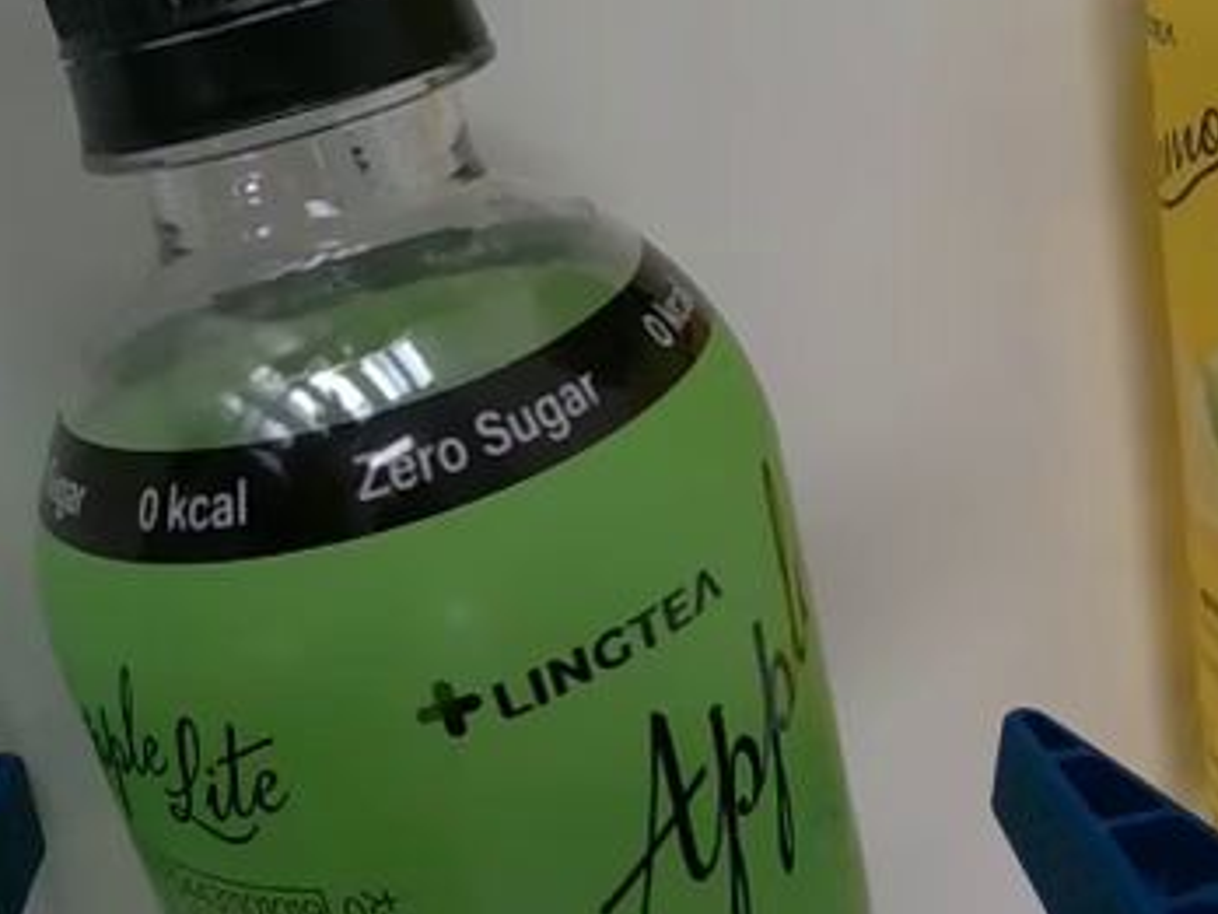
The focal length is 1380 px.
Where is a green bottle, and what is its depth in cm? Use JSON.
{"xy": [456, 649], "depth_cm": 8.9}
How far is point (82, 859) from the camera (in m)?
0.144
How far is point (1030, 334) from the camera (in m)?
0.200
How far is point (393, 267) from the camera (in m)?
0.097
